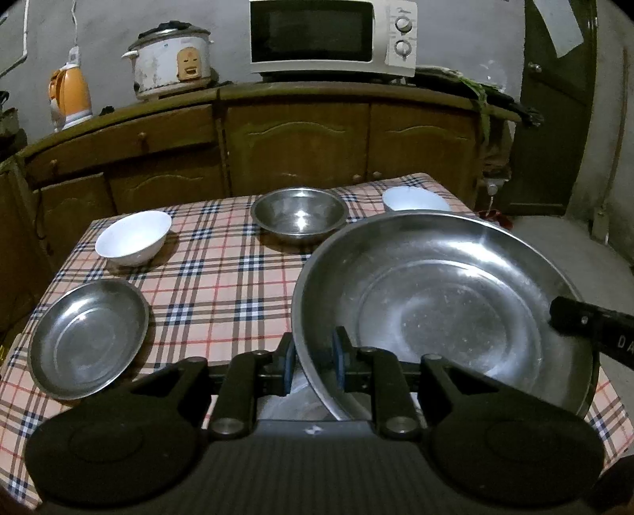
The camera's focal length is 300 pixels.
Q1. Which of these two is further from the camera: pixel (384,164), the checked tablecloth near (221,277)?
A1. pixel (384,164)

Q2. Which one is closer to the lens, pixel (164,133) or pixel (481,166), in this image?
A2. pixel (164,133)

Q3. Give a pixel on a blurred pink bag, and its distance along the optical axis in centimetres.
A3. blurred pink bag not found

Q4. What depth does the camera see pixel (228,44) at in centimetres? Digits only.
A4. 87.4

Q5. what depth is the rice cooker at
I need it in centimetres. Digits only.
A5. 63.5

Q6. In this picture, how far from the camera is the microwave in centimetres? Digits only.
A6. 60.2

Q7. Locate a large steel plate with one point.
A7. (444,313)

